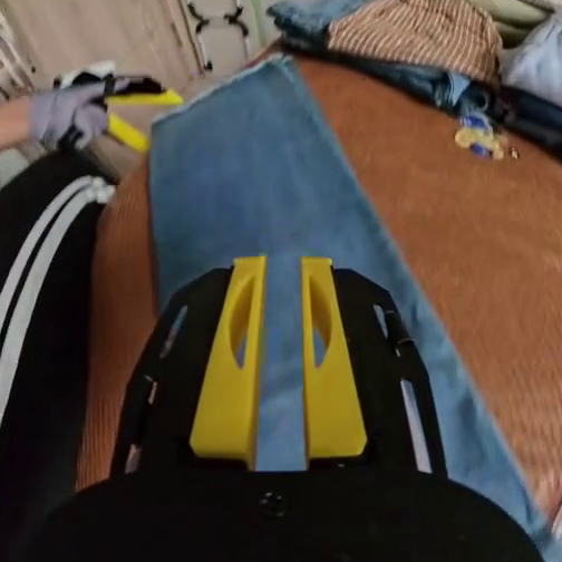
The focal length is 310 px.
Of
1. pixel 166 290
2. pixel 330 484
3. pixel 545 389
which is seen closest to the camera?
pixel 330 484

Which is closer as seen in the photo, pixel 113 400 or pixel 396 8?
pixel 113 400

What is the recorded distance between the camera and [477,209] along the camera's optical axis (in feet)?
0.922

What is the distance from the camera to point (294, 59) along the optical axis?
43.9cm

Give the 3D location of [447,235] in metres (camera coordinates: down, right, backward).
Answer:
(-0.043, 0.163, -0.278)

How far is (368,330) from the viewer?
87 millimetres

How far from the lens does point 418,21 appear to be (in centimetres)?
35.3

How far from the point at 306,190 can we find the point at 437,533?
31.5 centimetres

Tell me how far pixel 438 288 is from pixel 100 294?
35.5 centimetres

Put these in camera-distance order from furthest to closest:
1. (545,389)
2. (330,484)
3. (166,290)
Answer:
(166,290) → (545,389) → (330,484)

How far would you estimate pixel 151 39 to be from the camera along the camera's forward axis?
1.082 meters

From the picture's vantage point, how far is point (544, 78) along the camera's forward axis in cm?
24.4

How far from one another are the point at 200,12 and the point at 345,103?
1398mm

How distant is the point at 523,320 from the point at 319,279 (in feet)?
0.797

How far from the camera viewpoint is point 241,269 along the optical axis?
11.0 cm

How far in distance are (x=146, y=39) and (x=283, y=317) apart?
1.457 metres

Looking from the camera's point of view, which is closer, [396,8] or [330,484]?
[330,484]

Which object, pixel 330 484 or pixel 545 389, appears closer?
pixel 330 484

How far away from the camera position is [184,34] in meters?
1.282

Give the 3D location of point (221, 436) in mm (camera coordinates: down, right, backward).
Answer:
(34, -13, -64)

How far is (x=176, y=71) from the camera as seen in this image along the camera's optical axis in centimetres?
131.6

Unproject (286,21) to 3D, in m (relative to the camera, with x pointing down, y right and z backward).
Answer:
(-0.448, 0.003, -0.434)
